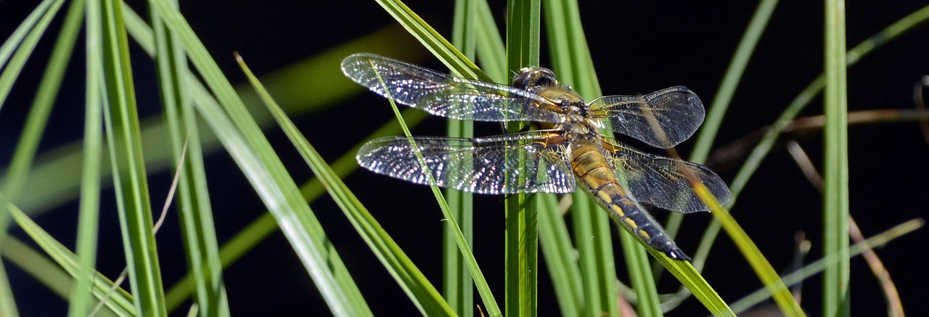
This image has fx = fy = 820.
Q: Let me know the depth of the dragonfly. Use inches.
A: It's about 5.2 inches away.
